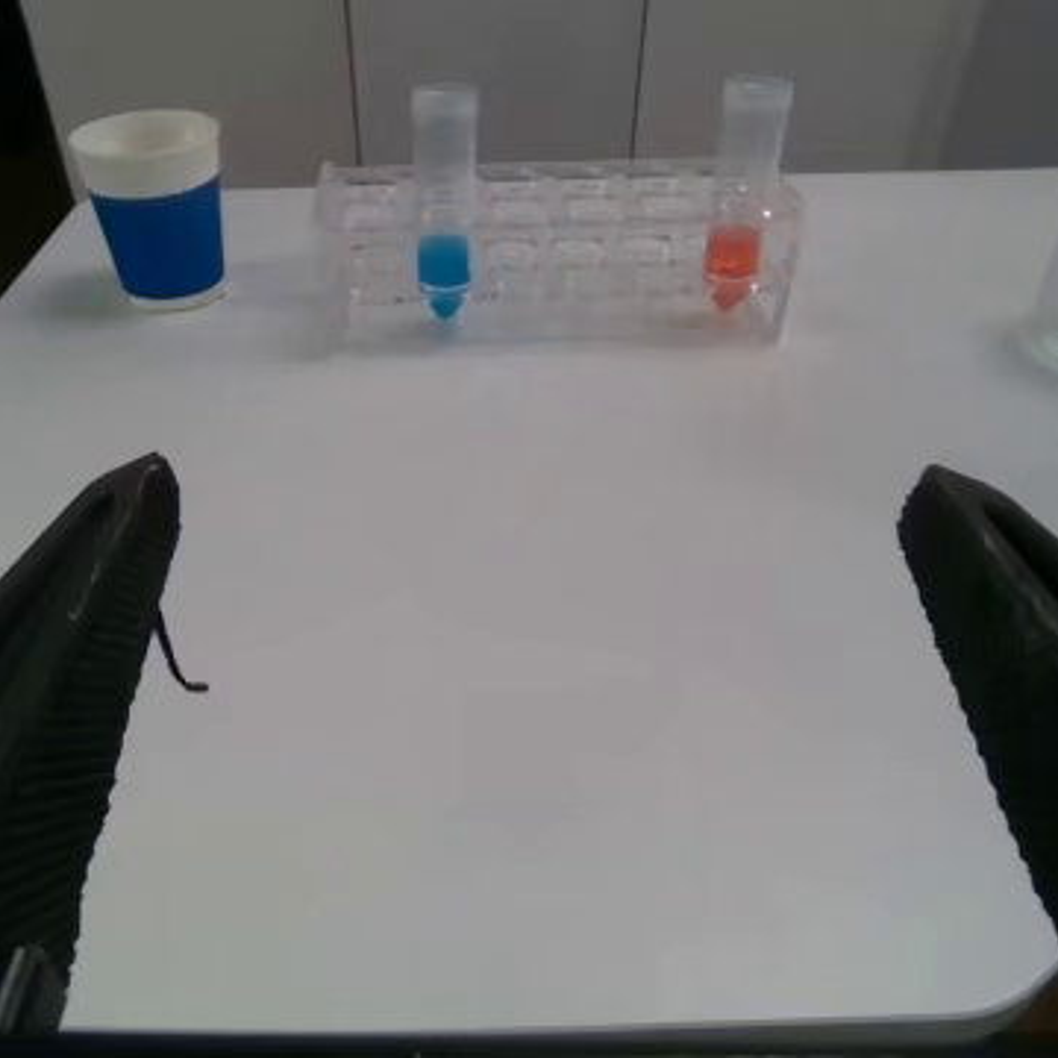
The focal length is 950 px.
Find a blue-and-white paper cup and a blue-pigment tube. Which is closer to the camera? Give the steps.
Blue-and-white paper cup: pixel (151, 148), depth ≈ 52.2 cm
Blue-pigment tube: pixel (445, 107), depth ≈ 45.4 cm
Comparison: 45.4 < 52.2
Closer to the camera: blue-pigment tube
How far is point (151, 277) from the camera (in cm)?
52.2
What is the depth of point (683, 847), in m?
0.272
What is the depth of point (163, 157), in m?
0.475
